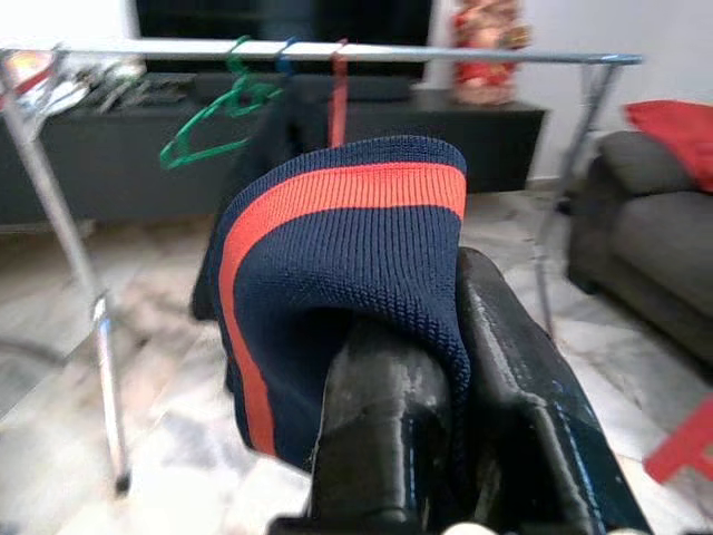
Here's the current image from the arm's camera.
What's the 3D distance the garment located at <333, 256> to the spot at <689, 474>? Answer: My estimate is 132.0 cm.
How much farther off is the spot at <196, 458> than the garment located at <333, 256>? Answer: About 91.8 cm.
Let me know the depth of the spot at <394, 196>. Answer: Maybe 7.7 cm.
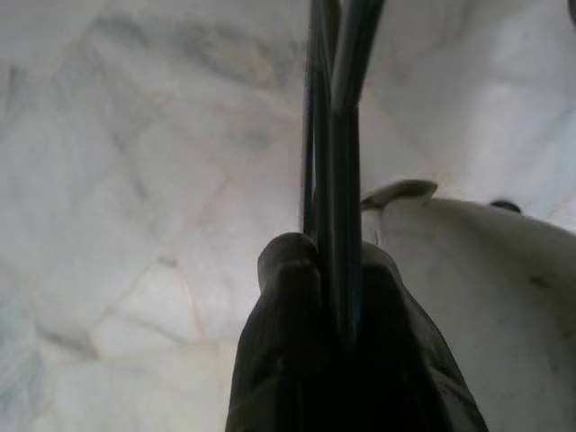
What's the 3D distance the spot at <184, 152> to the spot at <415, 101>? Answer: My estimate is 38.7 cm.
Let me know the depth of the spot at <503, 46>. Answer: Maybe 56.1 cm.
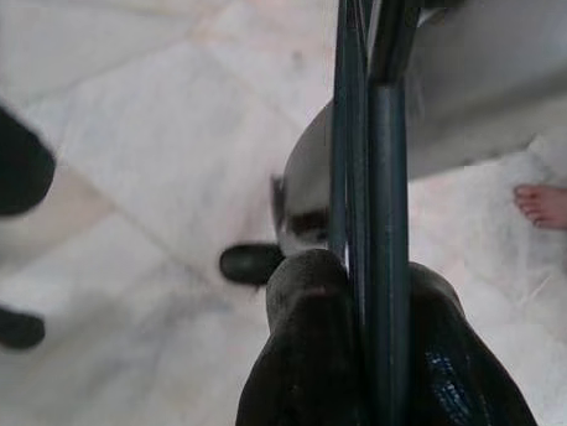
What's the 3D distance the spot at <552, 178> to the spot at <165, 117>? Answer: My estimate is 74.6 cm.
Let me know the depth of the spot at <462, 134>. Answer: Maybe 28.4 cm.
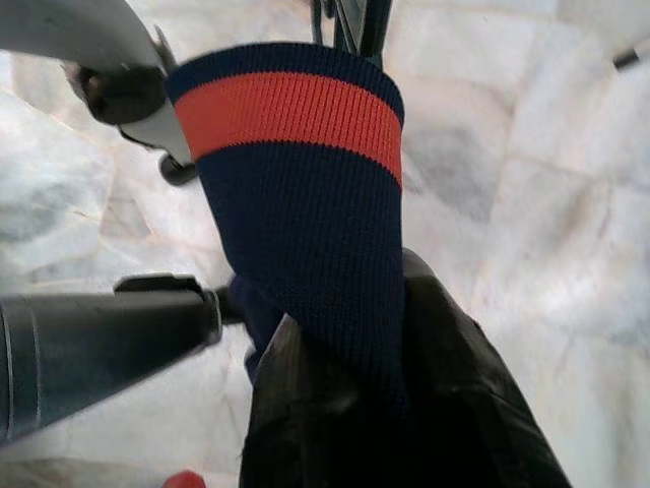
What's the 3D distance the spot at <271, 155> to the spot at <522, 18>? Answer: My estimate is 91.6 cm.
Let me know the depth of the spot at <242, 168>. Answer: Maybe 6.9 cm.
